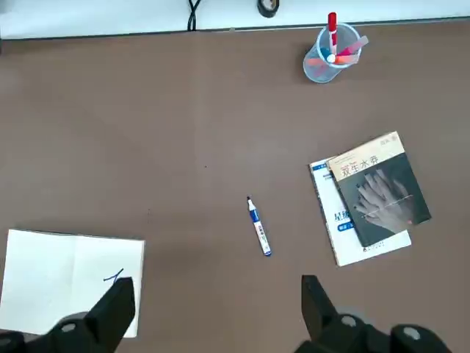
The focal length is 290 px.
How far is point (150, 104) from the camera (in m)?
0.629
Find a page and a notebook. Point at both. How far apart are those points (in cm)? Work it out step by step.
Page: at (37, 290), depth ~ 60.0 cm
Notebook: at (57, 275), depth ~ 60.1 cm
Difference in the image plane ~ 5.3 cm
Depth difference = 60.1 - 60.0 = 0.1 cm
Straight-line distance = sqrt(difference in the image plane**2 + depth difference**2) = sqrt(5.3**2 + 0.1**2) = 5.3 cm
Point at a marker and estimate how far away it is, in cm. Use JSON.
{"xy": [253, 213], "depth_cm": 62.5}
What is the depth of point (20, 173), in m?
0.613
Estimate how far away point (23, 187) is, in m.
0.612
